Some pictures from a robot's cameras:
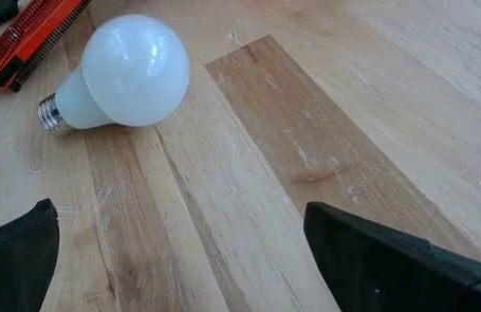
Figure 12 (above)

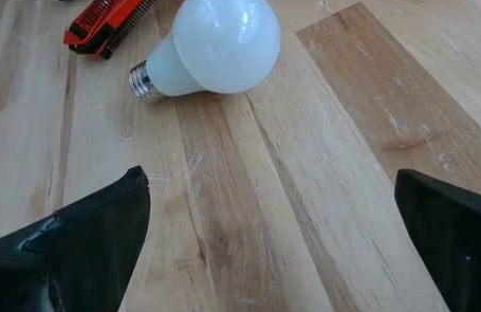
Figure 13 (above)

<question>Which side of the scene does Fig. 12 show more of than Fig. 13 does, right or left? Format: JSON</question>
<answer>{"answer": "right"}</answer>
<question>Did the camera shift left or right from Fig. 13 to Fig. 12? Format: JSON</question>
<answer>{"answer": "right"}</answer>
